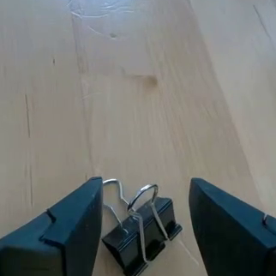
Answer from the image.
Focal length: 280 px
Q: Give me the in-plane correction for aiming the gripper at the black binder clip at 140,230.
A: Left 0.0 inches; down 0.8 inches.
